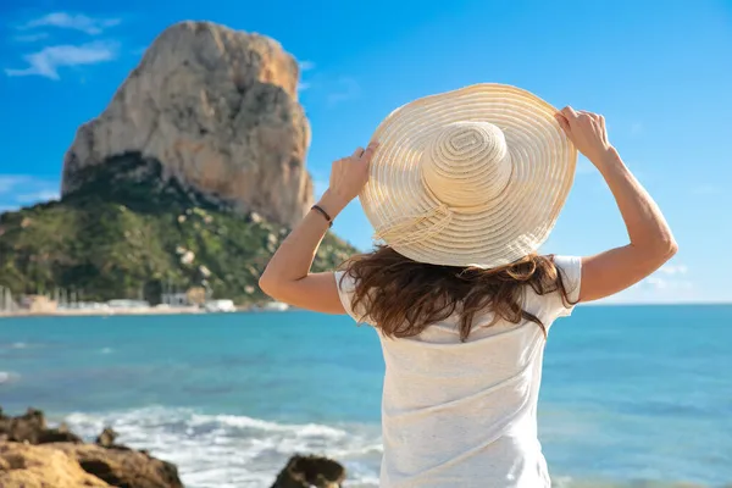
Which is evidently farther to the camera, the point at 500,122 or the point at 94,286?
the point at 94,286

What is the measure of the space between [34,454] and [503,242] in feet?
13.6

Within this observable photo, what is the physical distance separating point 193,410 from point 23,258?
6885 centimetres

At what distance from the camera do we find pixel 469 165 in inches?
66.1

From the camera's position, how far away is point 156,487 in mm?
6203

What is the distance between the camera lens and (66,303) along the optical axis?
79562 mm

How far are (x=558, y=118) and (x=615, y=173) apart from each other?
20 centimetres

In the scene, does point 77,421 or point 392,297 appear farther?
point 77,421

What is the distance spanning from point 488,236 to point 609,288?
29 cm

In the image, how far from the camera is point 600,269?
1700mm

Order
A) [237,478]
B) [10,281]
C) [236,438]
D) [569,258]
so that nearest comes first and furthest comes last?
1. [569,258]
2. [237,478]
3. [236,438]
4. [10,281]

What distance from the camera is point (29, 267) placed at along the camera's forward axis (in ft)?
258

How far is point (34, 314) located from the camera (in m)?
79.8

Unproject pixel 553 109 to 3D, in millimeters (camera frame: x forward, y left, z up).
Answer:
(1861, -452, 326)

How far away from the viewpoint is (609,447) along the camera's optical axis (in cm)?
1313

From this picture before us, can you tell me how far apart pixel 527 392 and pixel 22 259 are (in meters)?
84.2

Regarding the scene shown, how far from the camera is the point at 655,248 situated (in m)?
1.68

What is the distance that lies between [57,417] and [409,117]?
14901 mm

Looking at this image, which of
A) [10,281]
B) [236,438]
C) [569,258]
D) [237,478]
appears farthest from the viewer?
[10,281]

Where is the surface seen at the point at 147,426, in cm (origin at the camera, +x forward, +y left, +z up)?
(1407, 400, -333)

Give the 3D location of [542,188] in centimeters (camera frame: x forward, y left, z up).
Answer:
(177, -40, 13)

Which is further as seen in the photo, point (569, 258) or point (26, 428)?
point (26, 428)

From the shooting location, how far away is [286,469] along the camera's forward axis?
274 inches
